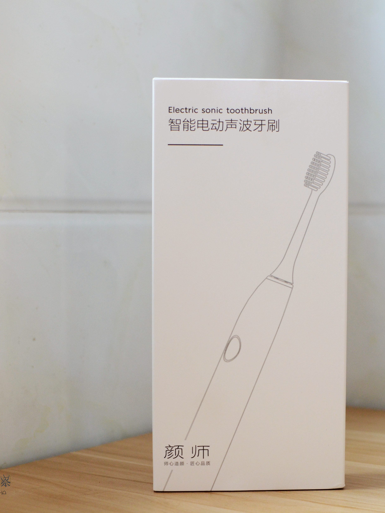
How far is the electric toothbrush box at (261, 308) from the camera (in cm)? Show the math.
Edges: (248, 80), (248, 490)
True size ≈ 24.8 cm
Apparent size = 490 - 80 = 410 px
Focal length ≈ 1120 px
Distance = focal length × true size / apparent size = 1120 × 24.8 / 410 = 67.7 cm
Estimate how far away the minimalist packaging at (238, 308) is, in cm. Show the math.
Edges: (248, 80), (248, 490)
True size ≈ 24.8 cm
Apparent size = 490 - 80 = 410 px
Distance = focal length × true size / apparent size = 1120 × 24.8 / 410 = 67.7 cm
